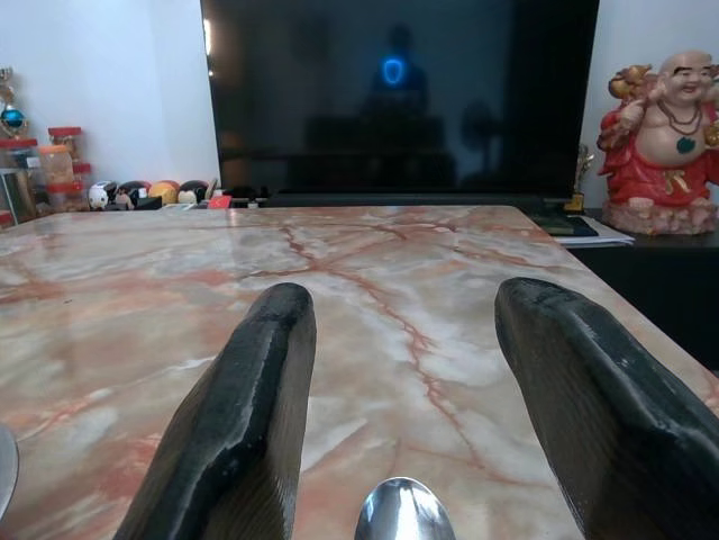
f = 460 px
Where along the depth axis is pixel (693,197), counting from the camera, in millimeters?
1260 millimeters

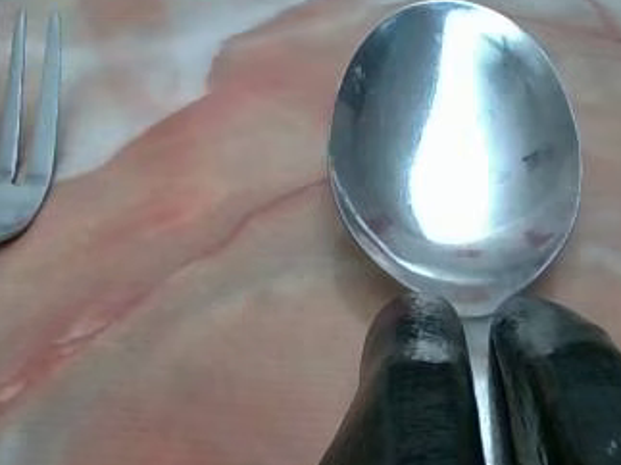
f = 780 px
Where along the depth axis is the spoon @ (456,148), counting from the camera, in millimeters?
135 millimeters

